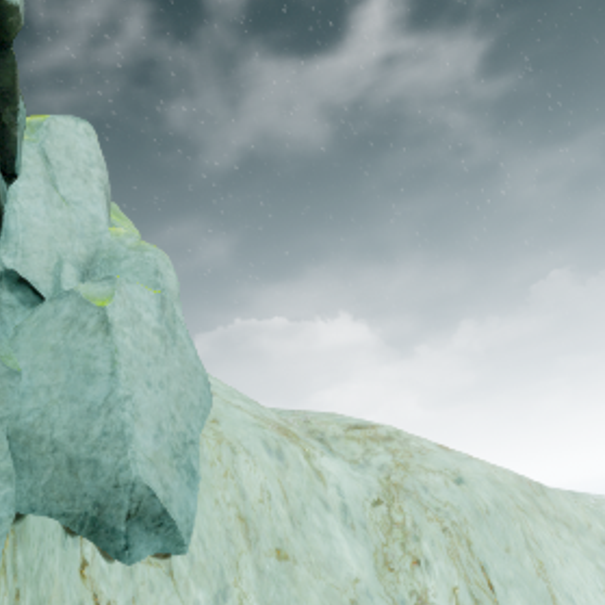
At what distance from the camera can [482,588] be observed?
50.5 ft

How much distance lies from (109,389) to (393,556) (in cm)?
757

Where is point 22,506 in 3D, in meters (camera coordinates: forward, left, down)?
(14.62, 6.32, 4.62)

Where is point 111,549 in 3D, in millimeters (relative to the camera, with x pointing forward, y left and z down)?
(14139, 4170, 5416)

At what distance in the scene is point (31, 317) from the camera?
51.6 ft

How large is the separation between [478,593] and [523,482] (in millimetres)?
4423

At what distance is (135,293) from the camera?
16.0 meters

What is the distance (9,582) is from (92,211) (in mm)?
9502

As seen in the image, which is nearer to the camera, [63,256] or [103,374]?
[103,374]

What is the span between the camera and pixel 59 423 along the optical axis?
14.6 metres

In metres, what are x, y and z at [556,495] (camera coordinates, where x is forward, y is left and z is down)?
(18.81, -6.81, 5.35)

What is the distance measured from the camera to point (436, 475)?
17.7m

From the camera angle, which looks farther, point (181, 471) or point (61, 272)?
point (61, 272)

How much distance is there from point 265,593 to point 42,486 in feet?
18.0

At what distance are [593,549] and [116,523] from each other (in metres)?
12.0

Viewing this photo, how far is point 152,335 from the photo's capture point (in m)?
16.0

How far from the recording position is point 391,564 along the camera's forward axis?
15539 mm

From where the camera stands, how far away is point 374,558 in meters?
15.6

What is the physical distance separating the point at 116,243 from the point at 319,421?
7360mm

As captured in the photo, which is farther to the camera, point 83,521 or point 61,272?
point 61,272

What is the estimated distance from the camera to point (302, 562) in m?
15.0
